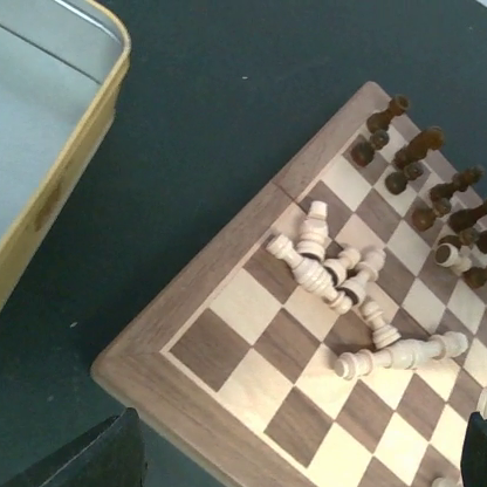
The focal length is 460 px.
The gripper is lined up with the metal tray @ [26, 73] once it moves 152 mm to the left and 68 mm up.
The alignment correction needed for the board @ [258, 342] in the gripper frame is 26 mm to the left and 59 mm down.
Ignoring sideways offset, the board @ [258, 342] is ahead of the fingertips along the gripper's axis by 130 mm.
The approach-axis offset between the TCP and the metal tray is 194 mm.
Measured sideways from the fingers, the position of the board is 26 mm to the left.
